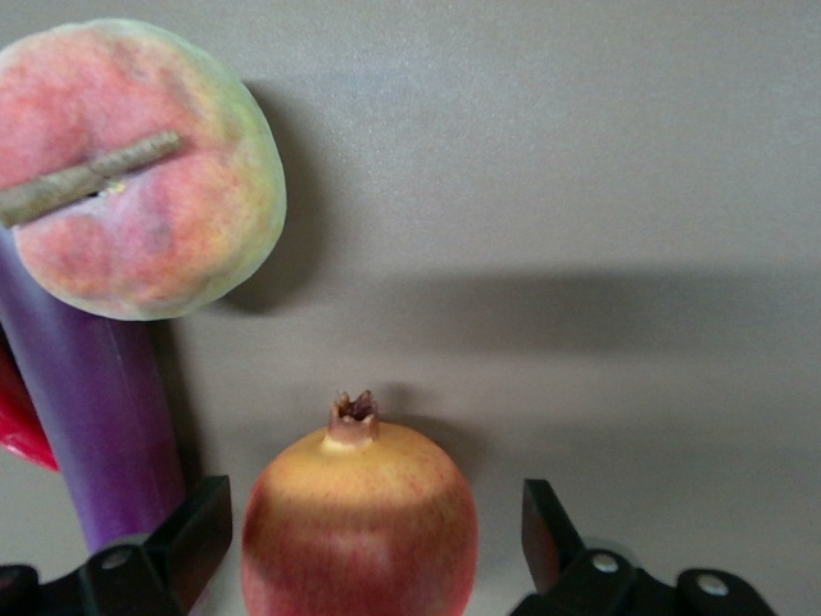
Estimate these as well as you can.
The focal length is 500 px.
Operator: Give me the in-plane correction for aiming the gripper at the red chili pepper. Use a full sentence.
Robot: Aligning the claw with the red chili pepper in the end effector's frame takes 5.7 inches left and 0.1 inches up.
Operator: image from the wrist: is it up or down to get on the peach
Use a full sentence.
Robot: For pointing at the peach, the required shift in the wrist image is up.
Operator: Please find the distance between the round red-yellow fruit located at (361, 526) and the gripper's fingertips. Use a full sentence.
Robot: The round red-yellow fruit located at (361, 526) lies roughly 1.3 inches from the fingertips.
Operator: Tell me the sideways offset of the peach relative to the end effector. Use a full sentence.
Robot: Relative to the jaws, the side-to-side position of the peach is 2.1 inches left.
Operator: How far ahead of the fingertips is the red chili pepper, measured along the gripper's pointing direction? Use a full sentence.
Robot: The gripper's remaining advance to be level with the red chili pepper is 1.4 inches.
